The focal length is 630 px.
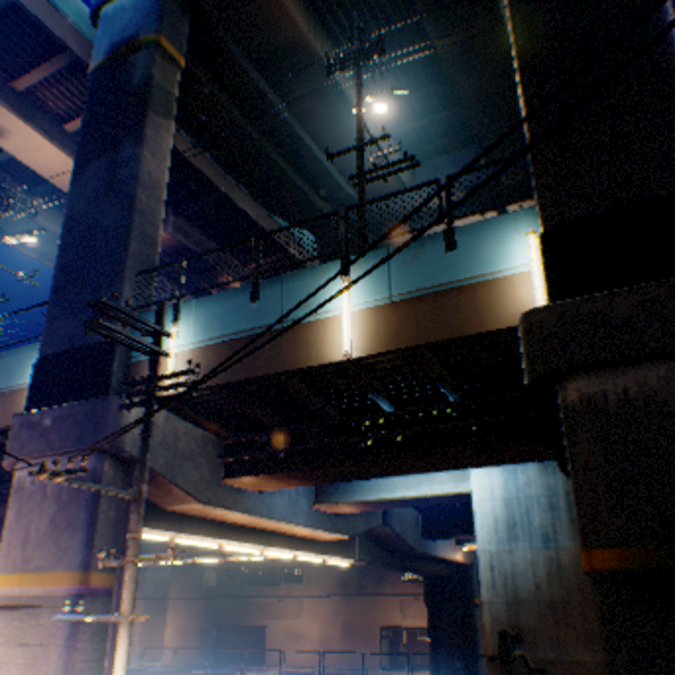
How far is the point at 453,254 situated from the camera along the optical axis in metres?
13.4

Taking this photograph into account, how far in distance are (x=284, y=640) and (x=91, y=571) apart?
46.9m

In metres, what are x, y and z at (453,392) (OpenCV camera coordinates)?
(2.81, 1.36, 15.31)

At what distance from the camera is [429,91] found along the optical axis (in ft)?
92.5

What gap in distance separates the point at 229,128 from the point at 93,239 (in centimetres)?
1057

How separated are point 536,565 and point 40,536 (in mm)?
13743

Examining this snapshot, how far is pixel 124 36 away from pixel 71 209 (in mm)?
6762

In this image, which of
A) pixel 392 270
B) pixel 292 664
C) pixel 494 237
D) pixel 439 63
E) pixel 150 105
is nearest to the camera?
pixel 494 237

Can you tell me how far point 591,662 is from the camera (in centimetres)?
1713

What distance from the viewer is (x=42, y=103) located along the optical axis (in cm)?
2736

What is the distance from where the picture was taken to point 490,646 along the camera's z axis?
60.4 ft

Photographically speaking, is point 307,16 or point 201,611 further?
point 201,611

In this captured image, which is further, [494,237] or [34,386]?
[34,386]

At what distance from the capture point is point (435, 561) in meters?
37.2

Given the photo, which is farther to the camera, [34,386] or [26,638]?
[34,386]

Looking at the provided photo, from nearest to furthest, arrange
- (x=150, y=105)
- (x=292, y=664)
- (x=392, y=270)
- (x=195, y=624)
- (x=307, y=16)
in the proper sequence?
(x=392, y=270) → (x=150, y=105) → (x=307, y=16) → (x=292, y=664) → (x=195, y=624)

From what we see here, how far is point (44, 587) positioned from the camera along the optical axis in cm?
1447

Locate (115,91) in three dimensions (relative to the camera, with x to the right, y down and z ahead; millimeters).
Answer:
(-7367, -8098, 20936)

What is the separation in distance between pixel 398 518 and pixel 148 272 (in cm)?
1784

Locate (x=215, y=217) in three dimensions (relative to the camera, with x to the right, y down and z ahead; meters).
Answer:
(-6.88, -6.69, 35.47)

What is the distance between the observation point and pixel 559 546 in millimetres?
18539

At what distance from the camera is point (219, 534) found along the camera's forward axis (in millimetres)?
19946

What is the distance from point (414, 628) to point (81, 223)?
44554mm
